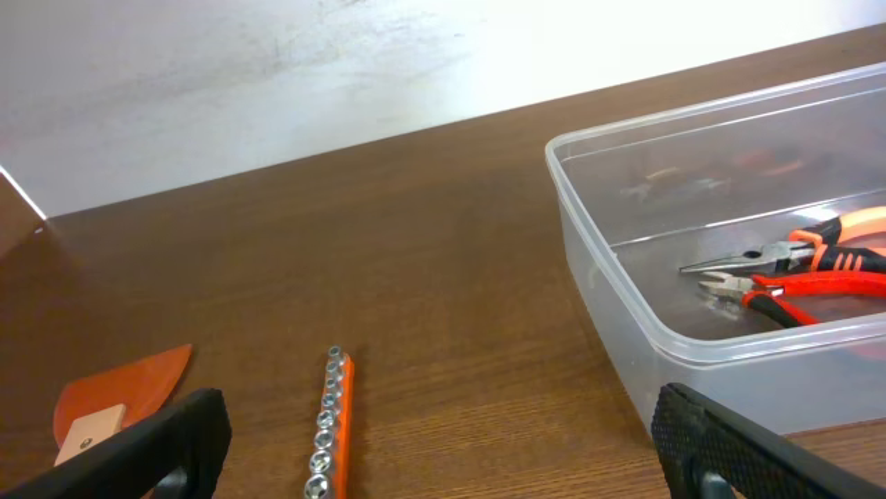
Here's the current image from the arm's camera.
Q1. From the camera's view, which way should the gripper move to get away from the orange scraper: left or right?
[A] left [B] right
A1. B

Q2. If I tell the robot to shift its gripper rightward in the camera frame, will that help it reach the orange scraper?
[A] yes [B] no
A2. B

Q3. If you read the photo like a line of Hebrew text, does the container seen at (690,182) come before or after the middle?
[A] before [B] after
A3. A

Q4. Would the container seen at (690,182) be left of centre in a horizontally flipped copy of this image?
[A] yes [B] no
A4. A

